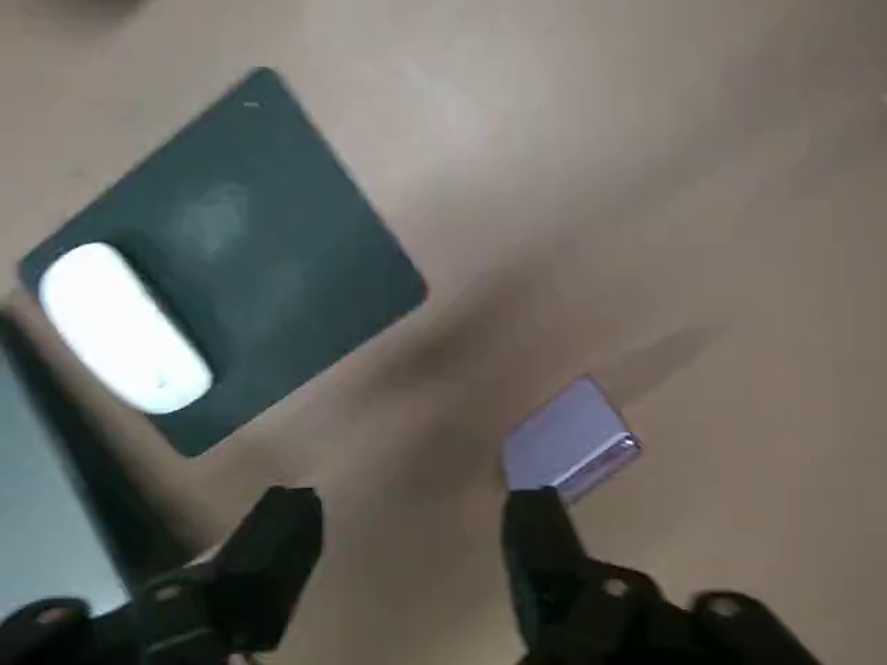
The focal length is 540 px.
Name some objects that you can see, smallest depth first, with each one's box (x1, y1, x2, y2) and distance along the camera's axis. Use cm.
- silver laptop: [0, 348, 129, 621]; 30.0 cm
- purple box: [504, 377, 642, 503]; 30.2 cm
- white computer mouse: [39, 242, 213, 414]; 31.5 cm
- dark gray mouse pad: [19, 69, 425, 456]; 32.7 cm

